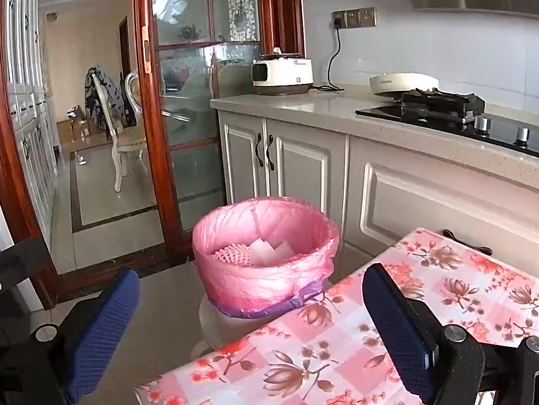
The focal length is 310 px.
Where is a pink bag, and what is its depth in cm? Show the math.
Position in the image: (248, 292)
Endpoints: (196, 267), (338, 245)
Span in the image = √((338 - 196)² + (267 - 245)²) = 144 px
Actual span ≈ 22.3 cm
Depth = focal length · actual span / span in the image = 310 · 22.3 / 144 = 48.0 cm
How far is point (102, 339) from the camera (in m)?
0.082
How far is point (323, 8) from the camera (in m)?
1.385
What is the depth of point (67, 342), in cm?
6.9
